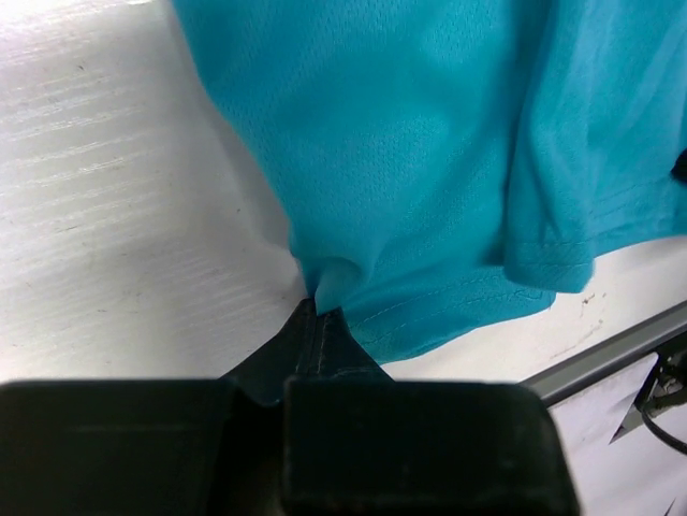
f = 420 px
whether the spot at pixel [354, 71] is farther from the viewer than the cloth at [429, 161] No.
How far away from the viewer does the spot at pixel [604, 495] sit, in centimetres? 42.3 cm.
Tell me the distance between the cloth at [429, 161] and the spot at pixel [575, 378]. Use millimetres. 194 mm.
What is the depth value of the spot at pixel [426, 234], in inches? 5.7 in.
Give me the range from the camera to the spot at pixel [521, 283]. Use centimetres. 15.8 cm.
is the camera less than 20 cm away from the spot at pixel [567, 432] No.
